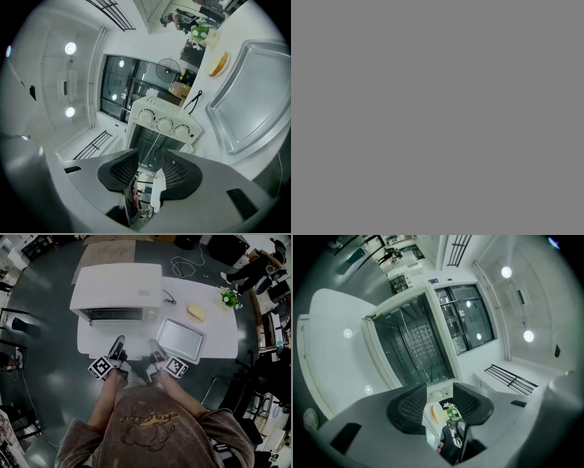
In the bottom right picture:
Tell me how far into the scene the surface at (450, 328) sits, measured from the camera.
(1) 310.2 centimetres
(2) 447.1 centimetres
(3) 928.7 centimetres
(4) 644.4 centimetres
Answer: 1
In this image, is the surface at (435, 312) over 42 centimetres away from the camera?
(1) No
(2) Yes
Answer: 1
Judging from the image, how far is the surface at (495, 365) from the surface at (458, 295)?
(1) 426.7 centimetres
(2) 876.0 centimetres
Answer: 1
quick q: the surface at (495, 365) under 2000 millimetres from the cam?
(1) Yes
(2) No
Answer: 2
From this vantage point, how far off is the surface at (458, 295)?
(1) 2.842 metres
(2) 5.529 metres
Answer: 1
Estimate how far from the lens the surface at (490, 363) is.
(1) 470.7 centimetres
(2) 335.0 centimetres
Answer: 2
